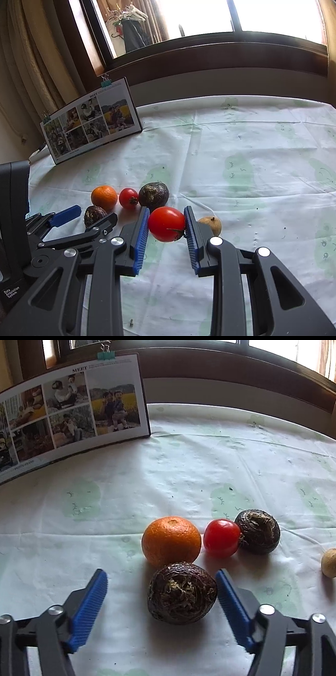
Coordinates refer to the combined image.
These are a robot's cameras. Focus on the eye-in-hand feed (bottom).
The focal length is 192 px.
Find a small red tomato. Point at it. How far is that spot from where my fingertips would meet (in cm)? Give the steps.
Where the fingertips would meet: pixel (159, 573), depth ≈ 13.1 cm
Small red tomato: pixel (222, 538), depth ≈ 12.9 cm
Ahead = object depth - fingertip depth = 12.9 - 13.1 = -0.2 cm
Right of the fingertips ≈ 4.4 cm
Down from the fingertips ≈ -2.4 cm
Total distance = √(ahead² + right² + down²) = √((-0.2)² + 4.4² + (-2.4)²) = 5.0 cm
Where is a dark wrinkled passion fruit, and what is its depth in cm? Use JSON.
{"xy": [182, 592], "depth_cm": 9.5}
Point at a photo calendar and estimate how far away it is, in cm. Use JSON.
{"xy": [59, 416], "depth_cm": 21.5}
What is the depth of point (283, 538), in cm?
14.9
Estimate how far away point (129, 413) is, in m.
0.249
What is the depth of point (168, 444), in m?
0.256
